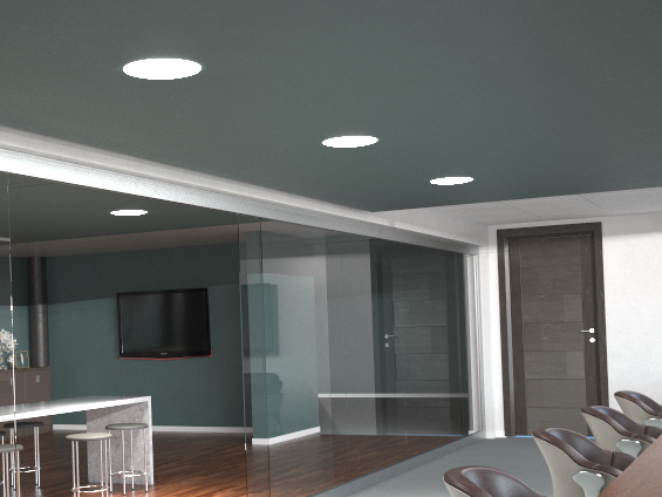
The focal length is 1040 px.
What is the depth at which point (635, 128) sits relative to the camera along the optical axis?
15.7ft

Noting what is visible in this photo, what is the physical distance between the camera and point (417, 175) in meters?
5.93

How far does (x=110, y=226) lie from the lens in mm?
7973

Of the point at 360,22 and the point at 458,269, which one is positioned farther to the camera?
the point at 458,269

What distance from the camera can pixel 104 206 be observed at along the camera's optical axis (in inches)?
264

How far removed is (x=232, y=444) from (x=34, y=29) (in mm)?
8357

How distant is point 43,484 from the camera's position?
8160mm

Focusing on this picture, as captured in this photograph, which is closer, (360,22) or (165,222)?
(360,22)

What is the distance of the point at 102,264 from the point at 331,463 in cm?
658

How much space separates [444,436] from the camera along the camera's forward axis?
950 centimetres

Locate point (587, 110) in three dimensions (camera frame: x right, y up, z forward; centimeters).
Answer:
(103, 55, 432)

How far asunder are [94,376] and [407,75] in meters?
10.1

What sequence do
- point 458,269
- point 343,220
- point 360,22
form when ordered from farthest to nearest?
point 458,269 > point 343,220 > point 360,22

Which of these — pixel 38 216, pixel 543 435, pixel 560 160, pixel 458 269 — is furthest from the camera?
pixel 458 269

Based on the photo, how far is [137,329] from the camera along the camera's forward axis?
41.0 feet

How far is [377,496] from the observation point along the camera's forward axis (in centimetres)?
725

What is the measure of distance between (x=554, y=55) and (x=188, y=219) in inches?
184

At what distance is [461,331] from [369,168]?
488 cm

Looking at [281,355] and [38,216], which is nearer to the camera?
[281,355]

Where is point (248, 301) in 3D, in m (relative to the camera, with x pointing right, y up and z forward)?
(-0.49, -0.32, 6.14)

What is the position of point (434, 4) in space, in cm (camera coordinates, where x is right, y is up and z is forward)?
(27, 64, 279)

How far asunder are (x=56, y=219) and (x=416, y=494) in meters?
3.22

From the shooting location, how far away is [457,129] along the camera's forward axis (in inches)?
181
